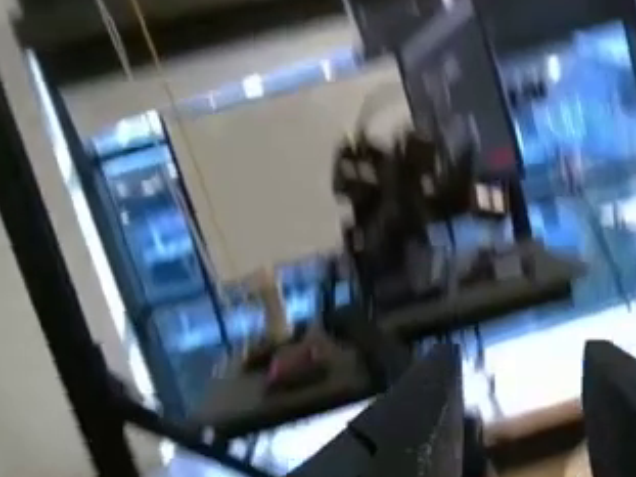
1. Distance of point 350,117 from the lens?
The camera is 2.96 m from point 350,117.
2. Distance of point 66,156 from the lens?
The camera is 3.66 m from point 66,156.
3. Distance of point 54,146 from the lens?
The camera is 3.62 m from point 54,146.
